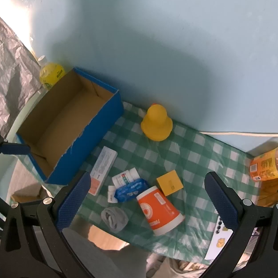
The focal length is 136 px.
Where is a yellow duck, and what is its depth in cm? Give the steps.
Position in the image: (157, 123)
Opposite edges: (149, 139), (165, 108)
Size in pixels = sqrt((165 - 149)^2 + (139 - 108)^2) = 35 px
Physical size: about 8.9 cm
Distance from the camera = focal length * physical size / size in pixels = 136 * 8.9 / 35 = 34.6 cm
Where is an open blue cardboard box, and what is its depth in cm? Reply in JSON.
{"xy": [89, 149], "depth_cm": 35.5}
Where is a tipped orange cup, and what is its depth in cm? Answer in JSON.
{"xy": [160, 209], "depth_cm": 26.2}
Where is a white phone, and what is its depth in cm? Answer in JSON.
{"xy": [218, 241], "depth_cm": 27.1}
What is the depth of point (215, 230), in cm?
28.8
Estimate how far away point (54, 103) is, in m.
0.373
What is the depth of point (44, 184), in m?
0.330
